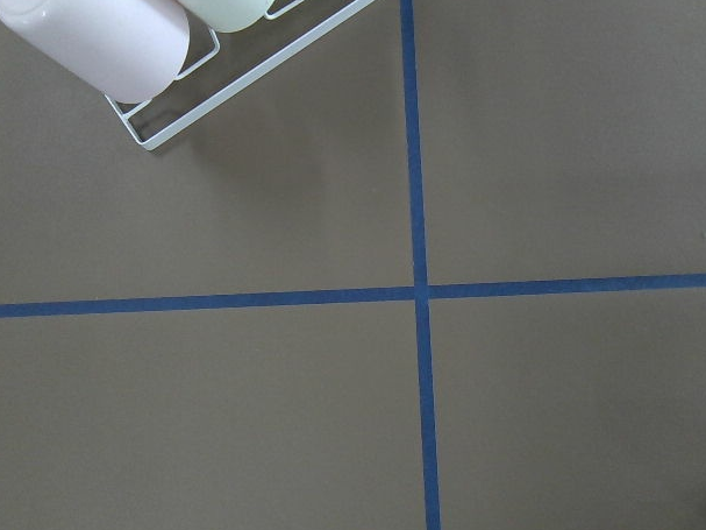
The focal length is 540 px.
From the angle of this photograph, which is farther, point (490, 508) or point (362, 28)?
point (362, 28)

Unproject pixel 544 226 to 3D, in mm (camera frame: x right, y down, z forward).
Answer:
(140, -28, 395)

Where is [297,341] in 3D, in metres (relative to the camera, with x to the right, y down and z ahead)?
(-0.041, 0.056, 0.398)

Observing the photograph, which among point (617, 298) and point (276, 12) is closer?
point (617, 298)

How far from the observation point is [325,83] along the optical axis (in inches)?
16.45

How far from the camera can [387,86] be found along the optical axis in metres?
0.41

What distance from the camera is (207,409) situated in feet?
1.30

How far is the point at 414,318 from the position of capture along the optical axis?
394 mm

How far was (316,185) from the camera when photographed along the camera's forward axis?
409 mm

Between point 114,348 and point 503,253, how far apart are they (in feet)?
0.97

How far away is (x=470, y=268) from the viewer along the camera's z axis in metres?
0.40

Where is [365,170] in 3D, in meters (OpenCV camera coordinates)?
(0.010, -0.071, 0.408)

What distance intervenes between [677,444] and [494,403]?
0.13m

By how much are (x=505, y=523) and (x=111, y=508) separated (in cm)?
28.3

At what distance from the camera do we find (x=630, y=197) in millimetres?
393

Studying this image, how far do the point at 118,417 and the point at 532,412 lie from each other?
301 mm

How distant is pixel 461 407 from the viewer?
1.262ft

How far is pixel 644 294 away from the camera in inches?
15.15

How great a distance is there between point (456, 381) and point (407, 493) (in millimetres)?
86

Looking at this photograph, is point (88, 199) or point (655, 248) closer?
point (655, 248)

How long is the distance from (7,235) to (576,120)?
44.3 cm
